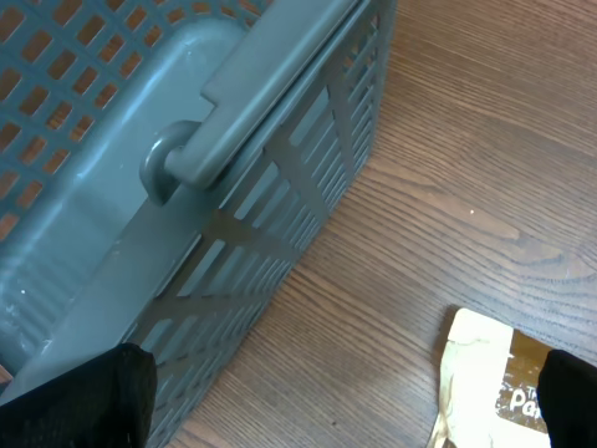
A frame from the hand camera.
Please report the left/right offset of the grey basket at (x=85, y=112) from the gripper. A rough figure will do.
Answer:
left 23 centimetres
What distance is the grey basket from the camera at? A rough figure will do.
Answer:
36 centimetres
